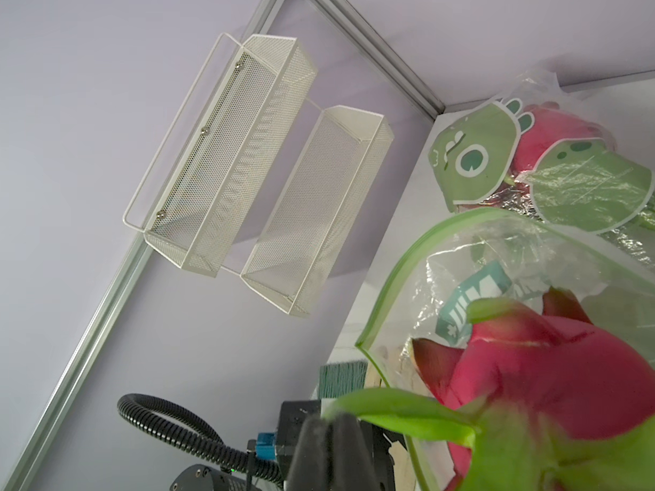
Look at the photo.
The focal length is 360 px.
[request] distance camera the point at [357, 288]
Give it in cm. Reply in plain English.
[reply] The distance from the camera to the point at [357, 288] is 77.5 centimeters.
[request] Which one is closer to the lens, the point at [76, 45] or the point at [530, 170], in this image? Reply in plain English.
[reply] Of the two, the point at [76, 45] and the point at [530, 170], the one nearest the camera is the point at [530, 170].
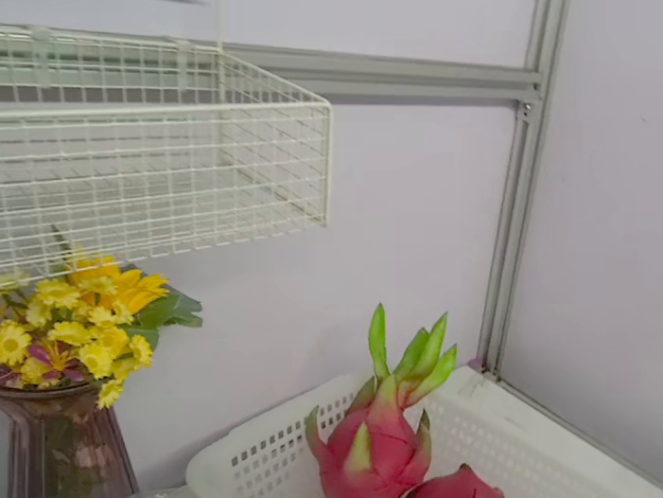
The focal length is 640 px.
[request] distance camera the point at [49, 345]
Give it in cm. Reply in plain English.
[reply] The distance from the camera to the point at [49, 345] is 47.2 centimeters.
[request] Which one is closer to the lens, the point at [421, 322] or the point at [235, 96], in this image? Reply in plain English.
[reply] Of the two, the point at [421, 322] and the point at [235, 96], the one nearest the camera is the point at [235, 96].
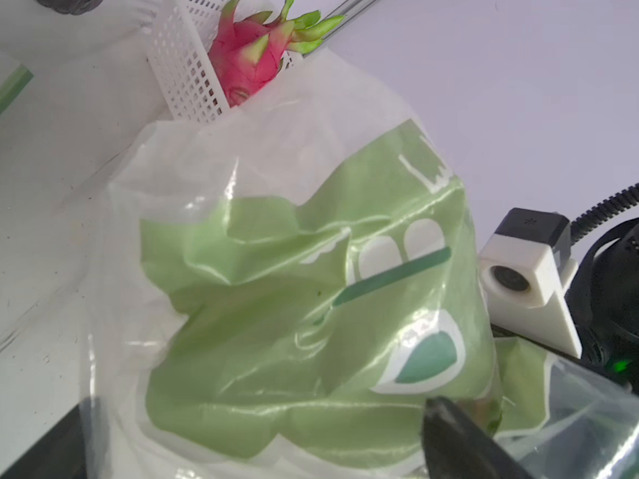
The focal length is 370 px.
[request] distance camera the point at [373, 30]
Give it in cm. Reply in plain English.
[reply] The distance from the camera to the point at [373, 30] is 79.6 centimeters.
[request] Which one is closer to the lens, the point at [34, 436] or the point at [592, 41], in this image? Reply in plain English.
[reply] Of the two, the point at [34, 436] and the point at [592, 41], the one nearest the camera is the point at [34, 436].
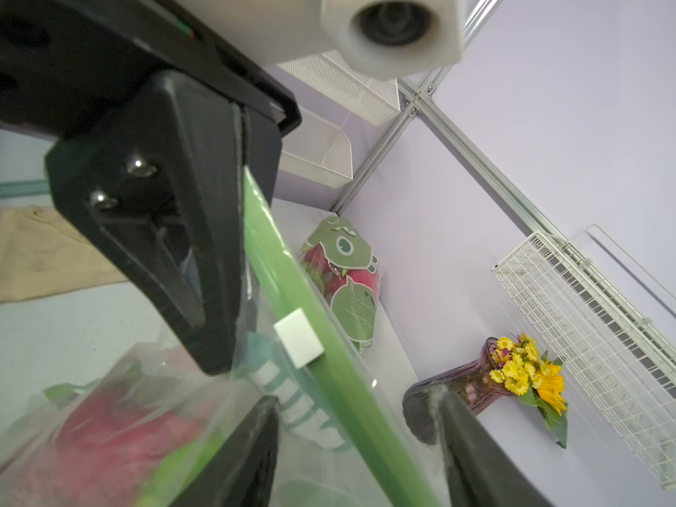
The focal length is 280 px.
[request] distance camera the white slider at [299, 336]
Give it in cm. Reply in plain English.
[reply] The distance from the camera to the white slider at [299, 336] is 7.9 centimeters.
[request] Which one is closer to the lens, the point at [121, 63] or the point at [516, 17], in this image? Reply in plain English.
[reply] Of the two, the point at [121, 63] and the point at [516, 17], the one nearest the camera is the point at [121, 63].
